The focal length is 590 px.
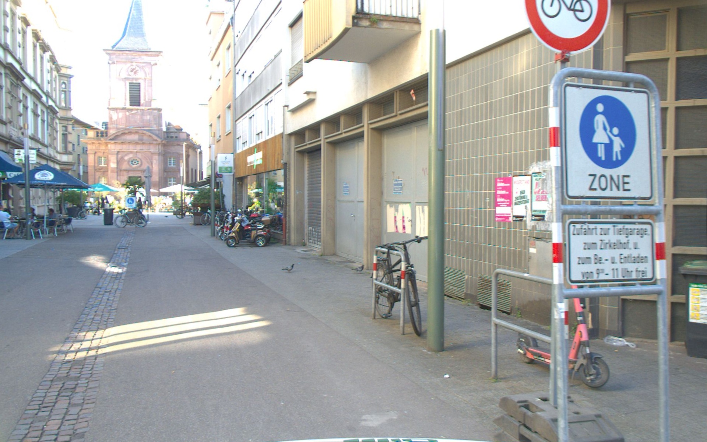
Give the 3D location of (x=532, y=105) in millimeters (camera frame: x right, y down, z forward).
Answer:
(2268, -1399, 7775)

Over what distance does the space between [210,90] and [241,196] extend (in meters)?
15.7

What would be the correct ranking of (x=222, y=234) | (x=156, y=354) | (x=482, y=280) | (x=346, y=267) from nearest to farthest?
(x=156, y=354) → (x=482, y=280) → (x=346, y=267) → (x=222, y=234)

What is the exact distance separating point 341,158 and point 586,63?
10.5 meters

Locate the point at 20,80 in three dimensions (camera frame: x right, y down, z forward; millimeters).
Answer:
(-19591, -7527, 34429)

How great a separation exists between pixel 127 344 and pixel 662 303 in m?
5.99

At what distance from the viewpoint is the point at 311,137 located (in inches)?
733

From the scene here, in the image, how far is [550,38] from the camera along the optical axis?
11.2ft

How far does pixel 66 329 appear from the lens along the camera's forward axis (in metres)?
7.60

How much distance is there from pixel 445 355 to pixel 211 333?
2935 mm

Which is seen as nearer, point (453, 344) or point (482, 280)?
point (453, 344)

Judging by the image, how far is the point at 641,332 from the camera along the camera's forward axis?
263 inches

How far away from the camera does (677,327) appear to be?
6.49 meters

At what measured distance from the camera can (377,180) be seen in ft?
44.9

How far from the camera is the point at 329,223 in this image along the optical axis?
1704 centimetres

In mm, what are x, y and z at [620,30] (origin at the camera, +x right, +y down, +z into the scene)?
(1533, -1045, 3488)

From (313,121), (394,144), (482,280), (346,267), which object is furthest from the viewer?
(313,121)

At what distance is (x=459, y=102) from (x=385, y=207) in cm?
450

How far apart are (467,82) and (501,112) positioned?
1.11 m

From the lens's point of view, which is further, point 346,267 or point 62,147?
point 62,147

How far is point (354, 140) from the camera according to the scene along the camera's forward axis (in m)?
15.7

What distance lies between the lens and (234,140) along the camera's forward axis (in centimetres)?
3226
